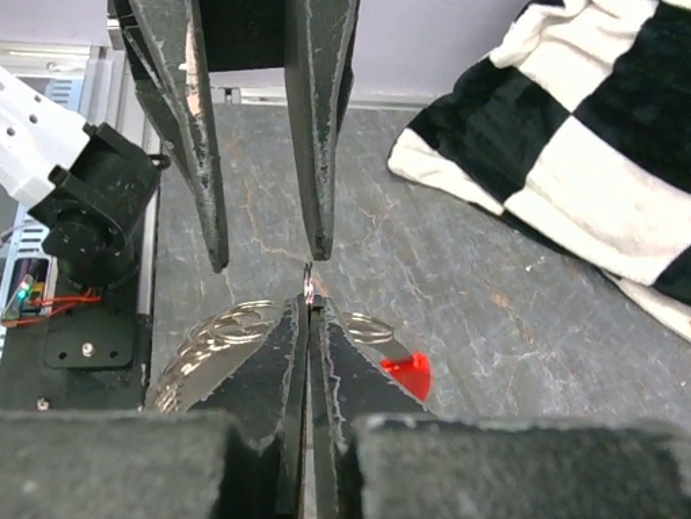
[request] the depth at the surface at <580, 99>?
[A] 108.4 cm
[B] 406.0 cm
[C] 56.0 cm
[D] 209.8 cm
[reply] C
[request] Range to the surface at <308, 147>?
[A] 15.2 cm
[B] 8.6 cm
[reply] A
[request] Next: the surface at <543, 491> or the surface at <477, 91>, which is closer to the camera?
[A] the surface at <477, 91>
[B] the surface at <543, 491>
[reply] B
[request] So is the surface at <291, 173> further from the camera than 30 cm, would you say?
[A] Yes
[B] No
[reply] A
[request] What's the distance between the surface at <477, 91> and the surface at <291, 173>?
[A] 22.4 cm
[B] 88.5 cm
[C] 44.6 cm
[D] 175.7 cm
[reply] A
[request] If I'm looking through this camera, how far away is the surface at <79, 0>?
[A] 63.1 cm
[B] 35.1 cm
[reply] A
